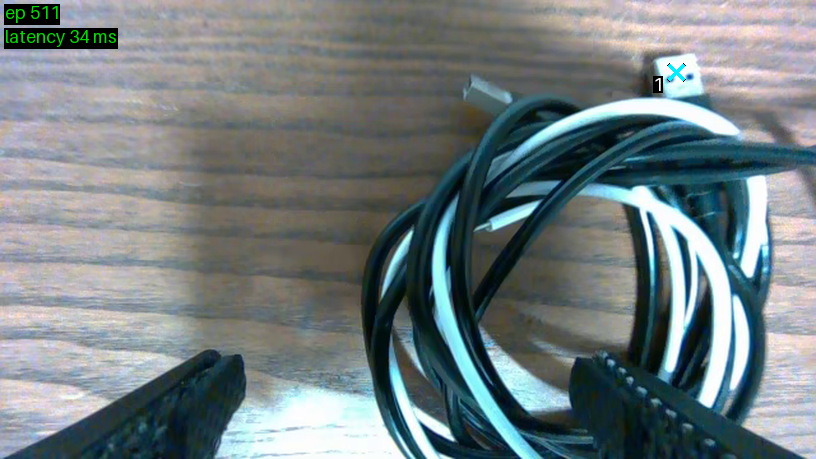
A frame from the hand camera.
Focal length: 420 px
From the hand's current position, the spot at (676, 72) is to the right.
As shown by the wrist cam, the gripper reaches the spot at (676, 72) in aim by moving up.
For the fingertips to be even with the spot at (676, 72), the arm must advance 6cm.
